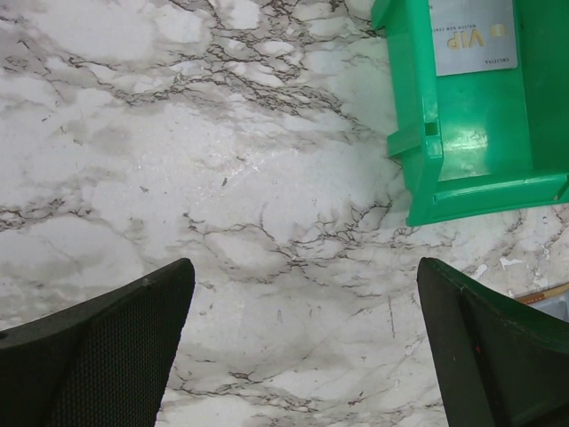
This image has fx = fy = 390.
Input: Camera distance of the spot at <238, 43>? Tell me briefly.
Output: 27.4 cm, roughly.
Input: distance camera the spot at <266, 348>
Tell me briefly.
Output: Roughly 28.2 cm from the viewpoint.
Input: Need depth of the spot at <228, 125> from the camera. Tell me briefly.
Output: Somewhere near 27.6 cm.
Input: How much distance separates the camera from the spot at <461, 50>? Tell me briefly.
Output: Depth: 26.4 cm.
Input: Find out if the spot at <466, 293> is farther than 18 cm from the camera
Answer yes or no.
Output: No.
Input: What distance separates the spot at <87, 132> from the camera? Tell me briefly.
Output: Roughly 27.8 cm from the viewpoint.
